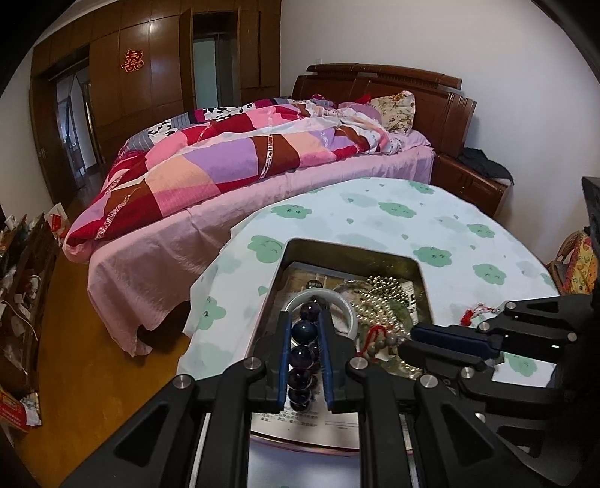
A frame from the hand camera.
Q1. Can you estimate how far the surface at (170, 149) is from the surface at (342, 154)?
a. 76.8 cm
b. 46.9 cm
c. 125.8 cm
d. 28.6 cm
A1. a.

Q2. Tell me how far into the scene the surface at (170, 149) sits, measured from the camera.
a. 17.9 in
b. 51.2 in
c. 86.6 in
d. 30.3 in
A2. d.

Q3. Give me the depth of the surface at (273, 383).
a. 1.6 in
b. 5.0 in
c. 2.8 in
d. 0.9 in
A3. c.

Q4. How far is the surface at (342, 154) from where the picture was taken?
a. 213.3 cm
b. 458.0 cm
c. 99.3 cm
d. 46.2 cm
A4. c.

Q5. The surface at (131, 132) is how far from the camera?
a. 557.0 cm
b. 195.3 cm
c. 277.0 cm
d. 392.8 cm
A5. b.

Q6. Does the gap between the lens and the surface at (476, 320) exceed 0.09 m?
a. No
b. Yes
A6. b.

